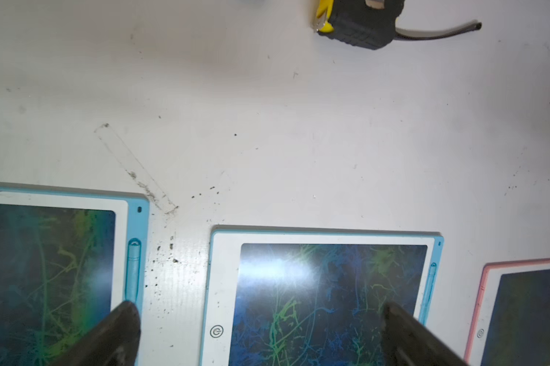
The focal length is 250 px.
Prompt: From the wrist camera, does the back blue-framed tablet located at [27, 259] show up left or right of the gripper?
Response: left

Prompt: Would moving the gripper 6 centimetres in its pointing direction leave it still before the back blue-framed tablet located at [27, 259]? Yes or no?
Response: Yes.

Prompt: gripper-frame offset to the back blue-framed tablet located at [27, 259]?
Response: Left 18.1 centimetres, down 5.3 centimetres, forward 8.1 centimetres.

